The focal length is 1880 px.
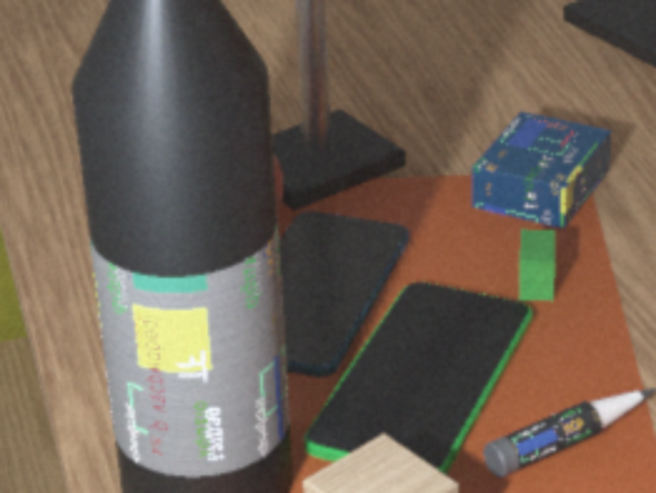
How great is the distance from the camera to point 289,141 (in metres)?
1.216

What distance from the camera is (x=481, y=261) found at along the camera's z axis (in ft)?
3.667

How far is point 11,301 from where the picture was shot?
2.586 m

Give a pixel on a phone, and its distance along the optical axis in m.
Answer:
(421, 374), 1.014 m

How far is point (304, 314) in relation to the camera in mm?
1065

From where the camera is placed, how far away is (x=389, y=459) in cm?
89.0

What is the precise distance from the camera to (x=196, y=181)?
81.2cm

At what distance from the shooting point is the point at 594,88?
1.291m

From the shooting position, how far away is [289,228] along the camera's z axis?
114.0 centimetres

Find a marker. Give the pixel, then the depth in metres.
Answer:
[557,434], 0.957 metres
